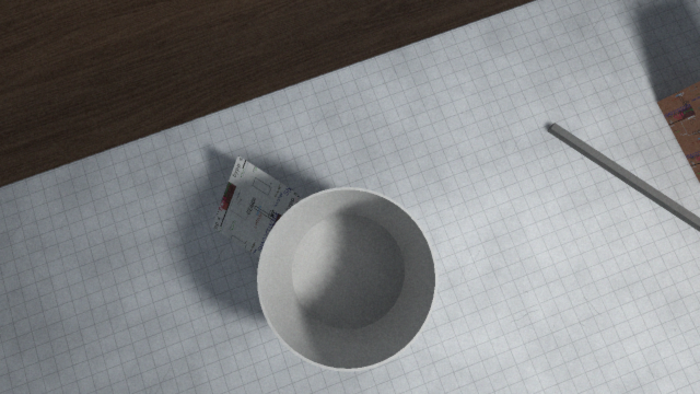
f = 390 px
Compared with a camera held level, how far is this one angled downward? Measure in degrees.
82 degrees
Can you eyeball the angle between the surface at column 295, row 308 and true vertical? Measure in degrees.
8 degrees
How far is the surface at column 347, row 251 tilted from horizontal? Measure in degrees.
0 degrees
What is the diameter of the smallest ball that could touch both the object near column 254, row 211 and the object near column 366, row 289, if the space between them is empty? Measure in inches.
0.5 in
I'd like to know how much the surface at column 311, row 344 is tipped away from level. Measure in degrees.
88 degrees
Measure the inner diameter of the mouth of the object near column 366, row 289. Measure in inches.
5.3 in
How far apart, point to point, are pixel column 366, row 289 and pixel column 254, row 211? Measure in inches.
5.6 in
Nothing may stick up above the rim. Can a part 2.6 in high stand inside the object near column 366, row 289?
Yes
